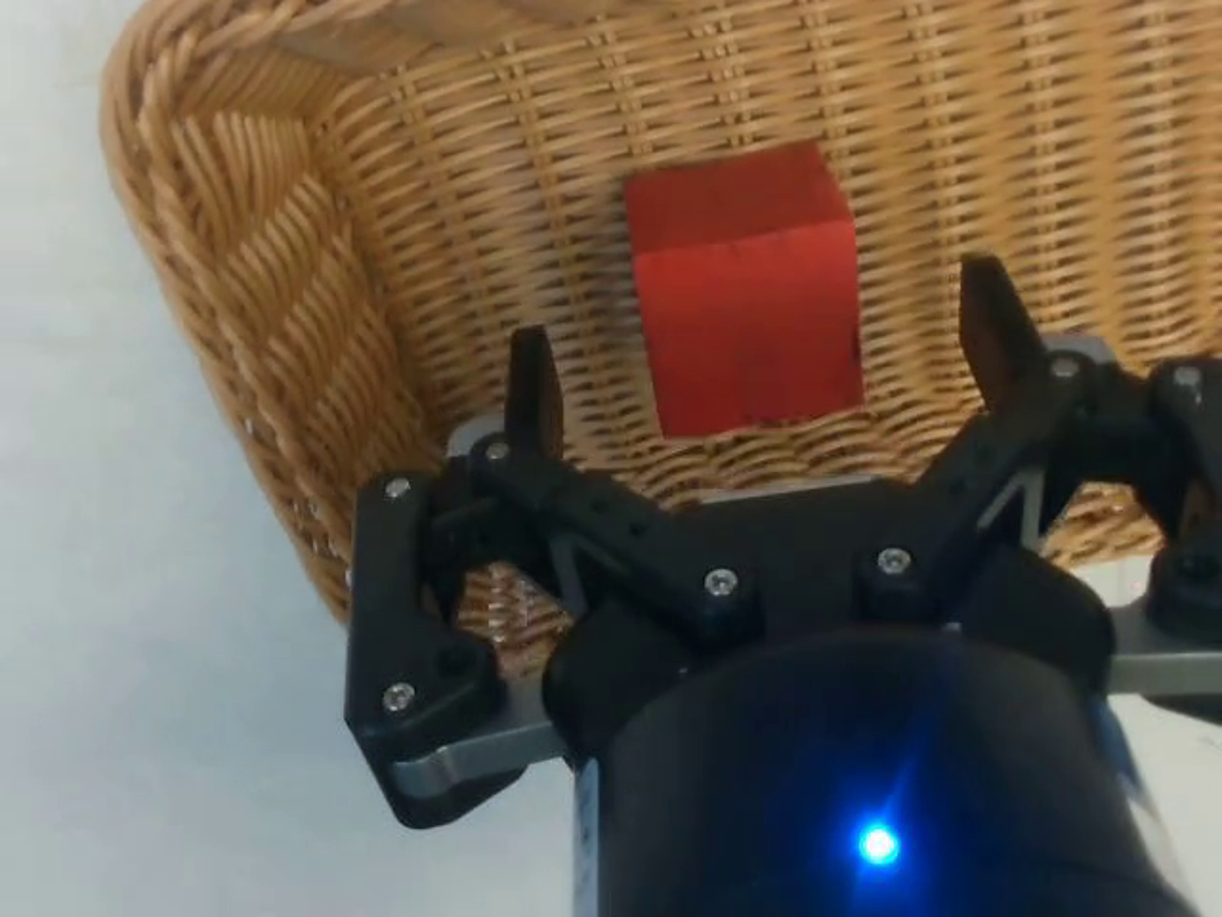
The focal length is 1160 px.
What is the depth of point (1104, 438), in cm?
17.2
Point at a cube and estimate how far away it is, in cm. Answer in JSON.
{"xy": [741, 287], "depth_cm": 26.0}
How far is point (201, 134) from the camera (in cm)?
25.1
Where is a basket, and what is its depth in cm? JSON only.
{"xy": [230, 249], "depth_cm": 26.3}
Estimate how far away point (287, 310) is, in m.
0.281
